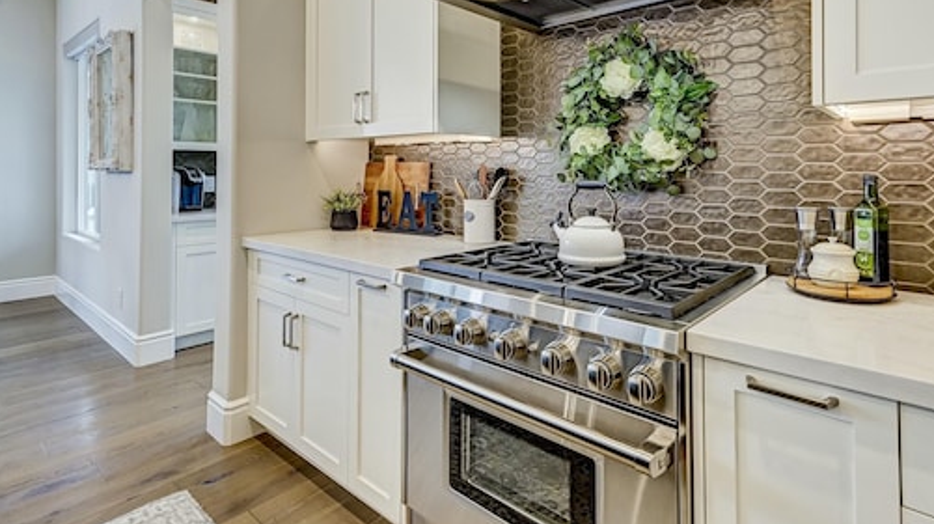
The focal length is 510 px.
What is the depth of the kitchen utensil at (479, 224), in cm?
214.0
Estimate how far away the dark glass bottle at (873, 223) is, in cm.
130.2
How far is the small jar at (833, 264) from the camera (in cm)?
127.7
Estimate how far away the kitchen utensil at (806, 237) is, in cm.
140.0
